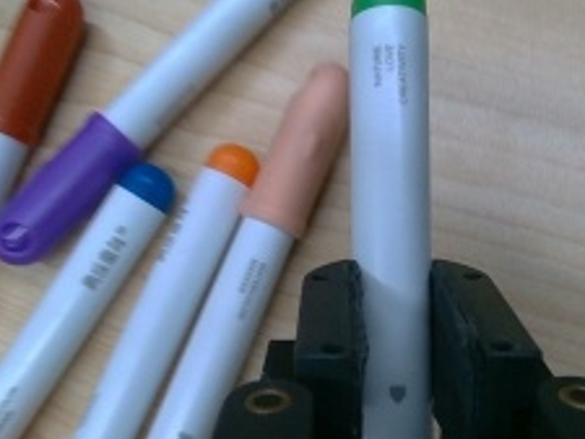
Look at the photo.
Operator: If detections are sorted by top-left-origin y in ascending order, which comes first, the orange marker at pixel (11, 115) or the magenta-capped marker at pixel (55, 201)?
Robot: the orange marker
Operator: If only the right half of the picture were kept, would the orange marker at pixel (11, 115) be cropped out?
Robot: yes
